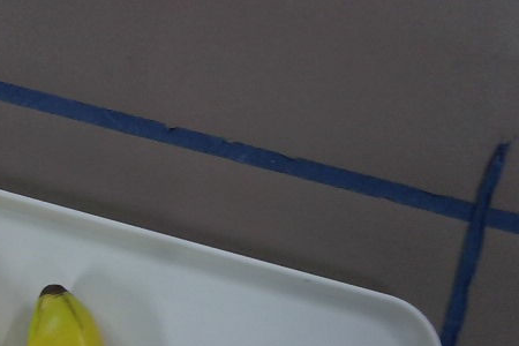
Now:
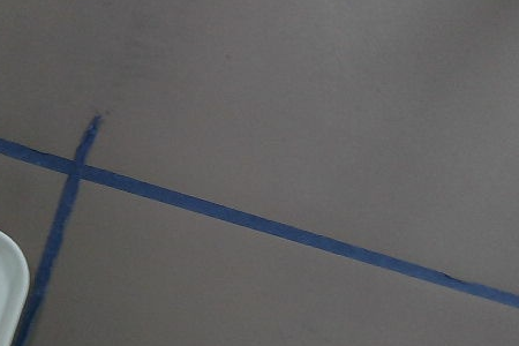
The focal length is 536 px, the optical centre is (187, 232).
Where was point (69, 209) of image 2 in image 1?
[474, 267]
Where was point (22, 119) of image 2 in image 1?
[410, 154]
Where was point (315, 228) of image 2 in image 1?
out of view
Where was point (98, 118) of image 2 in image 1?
[505, 145]
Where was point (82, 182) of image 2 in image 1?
[487, 231]
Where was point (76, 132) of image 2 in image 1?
[478, 166]
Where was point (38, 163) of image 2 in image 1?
[433, 209]
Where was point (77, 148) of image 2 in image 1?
[480, 186]
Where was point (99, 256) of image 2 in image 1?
[516, 328]
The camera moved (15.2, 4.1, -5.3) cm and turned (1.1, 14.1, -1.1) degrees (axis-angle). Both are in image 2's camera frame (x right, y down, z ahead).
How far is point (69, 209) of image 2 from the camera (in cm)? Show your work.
Same point in image 1: (474, 267)
Lens distortion: small
With the camera's turn undone = (474, 267) rotated by (-1.1, -14.1, 1.1) degrees = (321, 278)
Disparity in x = 321 − 69 = 252 px
Pixels from centre = 321 − 187 = 134 px
Depth = (focal length × move right − pixels from centre × move ahead) / disparity = (536 × 15.2 − 134 × (-5.3)) / 252 = (8147.2 − (-710.2)) / 252 = 8857.4 / 252 = 35.1 cm
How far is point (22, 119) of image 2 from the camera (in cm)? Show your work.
Same point in image 1: (410, 154)
Lens distortion: small
With the camera's turn undone = (410, 154) rotated by (-1.1, -14.1, 1.1) degrees = (268, 172)
Disparity in x = 268 − 22 = 246 px
Pixels from centre = 268 − 187 = 81 px
Depth = (focal length × move right − pixels from centre × move ahead) / disparity = (536 × 15.2 − 81 × (-5.3)) / 246 = (8147.2 − (-429.3)) / 246 = 8576.5 / 246 = 34.9 cm
